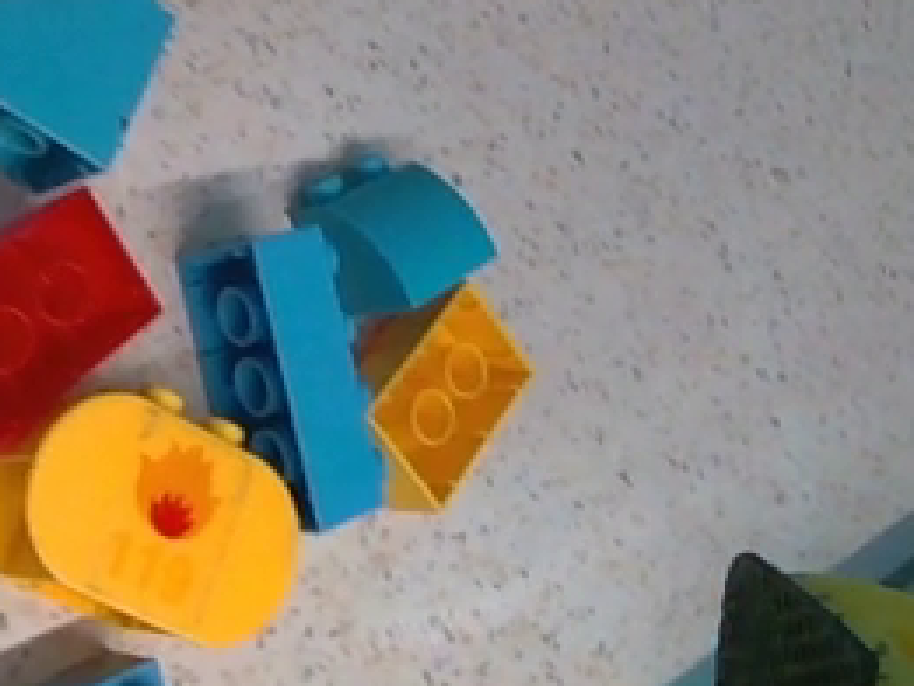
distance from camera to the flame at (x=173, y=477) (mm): 265
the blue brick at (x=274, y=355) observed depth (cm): 29.9
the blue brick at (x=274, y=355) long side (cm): 6.2
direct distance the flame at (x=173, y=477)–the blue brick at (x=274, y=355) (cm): 4.3
